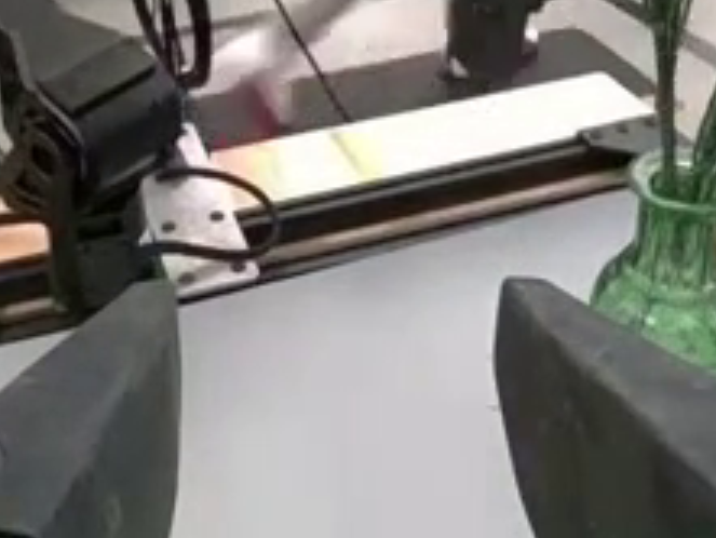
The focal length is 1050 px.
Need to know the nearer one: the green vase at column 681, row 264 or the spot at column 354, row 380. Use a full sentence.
In the depth comparison of the green vase at column 681, row 264 and the spot at column 354, row 380, the closer one is the green vase at column 681, row 264.
